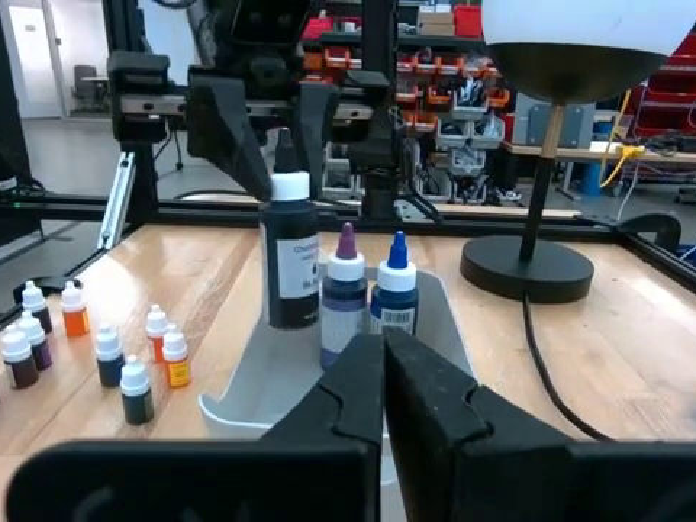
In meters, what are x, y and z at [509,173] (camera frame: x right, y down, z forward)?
(0.787, -0.428, 2.322)

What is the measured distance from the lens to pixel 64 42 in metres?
4.138

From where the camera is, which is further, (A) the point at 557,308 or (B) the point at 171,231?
(B) the point at 171,231

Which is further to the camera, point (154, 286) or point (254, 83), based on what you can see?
point (154, 286)

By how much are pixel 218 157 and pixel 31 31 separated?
4780mm

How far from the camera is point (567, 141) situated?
84.88 inches

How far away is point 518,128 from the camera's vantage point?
2.173m

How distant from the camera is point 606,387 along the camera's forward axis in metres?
0.382

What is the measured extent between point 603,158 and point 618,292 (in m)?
1.812

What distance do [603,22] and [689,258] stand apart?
2.640m

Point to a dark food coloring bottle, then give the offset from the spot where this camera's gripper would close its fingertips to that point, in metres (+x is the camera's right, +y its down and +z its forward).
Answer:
(292, 254), offset (-0.041, -0.023, 0.170)

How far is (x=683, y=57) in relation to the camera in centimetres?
354.2

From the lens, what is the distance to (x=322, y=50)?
224.8 centimetres

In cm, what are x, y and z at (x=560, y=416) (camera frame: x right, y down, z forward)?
(15.5, 11.4, 34.7)

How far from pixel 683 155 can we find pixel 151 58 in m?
2.544

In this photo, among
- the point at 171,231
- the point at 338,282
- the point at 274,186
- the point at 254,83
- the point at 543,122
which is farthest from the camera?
the point at 543,122

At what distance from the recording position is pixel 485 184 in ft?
7.566

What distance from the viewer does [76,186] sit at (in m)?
3.020
